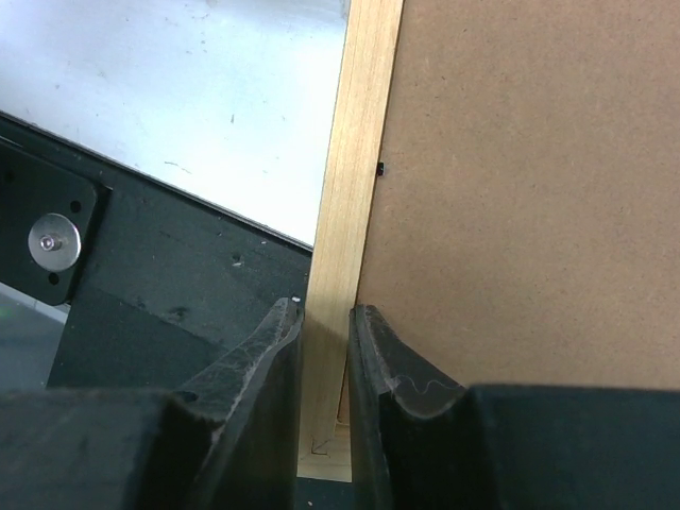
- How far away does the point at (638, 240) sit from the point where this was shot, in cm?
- 16.3 cm
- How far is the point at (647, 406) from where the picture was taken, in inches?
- 1.3 in
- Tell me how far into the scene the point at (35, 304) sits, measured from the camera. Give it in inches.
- 9.7 in
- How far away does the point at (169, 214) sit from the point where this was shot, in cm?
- 23.2 cm
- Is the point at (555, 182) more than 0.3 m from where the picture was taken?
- no
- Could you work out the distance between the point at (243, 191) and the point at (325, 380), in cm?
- 11.3 cm
